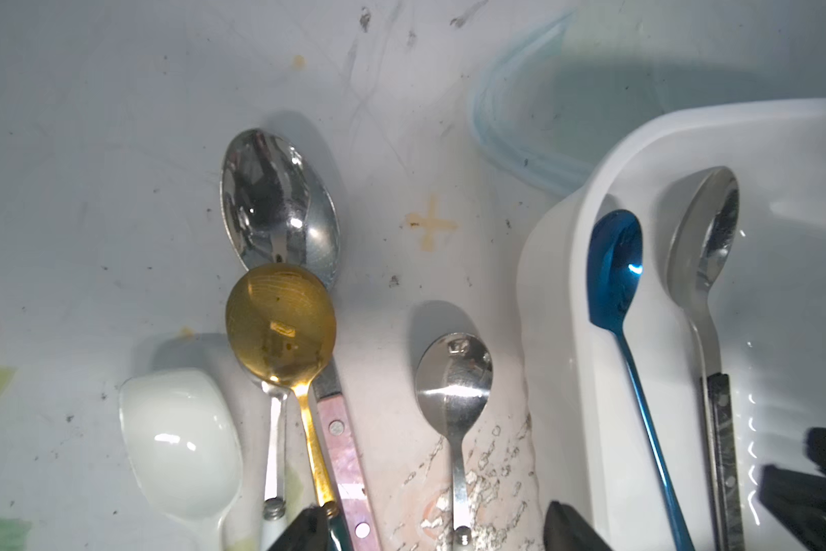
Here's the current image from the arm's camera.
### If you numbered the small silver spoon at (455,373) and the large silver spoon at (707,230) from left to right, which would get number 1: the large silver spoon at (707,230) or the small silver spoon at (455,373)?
the small silver spoon

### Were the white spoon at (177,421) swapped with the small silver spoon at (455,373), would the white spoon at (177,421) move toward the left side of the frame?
no

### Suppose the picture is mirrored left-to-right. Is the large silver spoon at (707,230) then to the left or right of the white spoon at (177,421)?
left

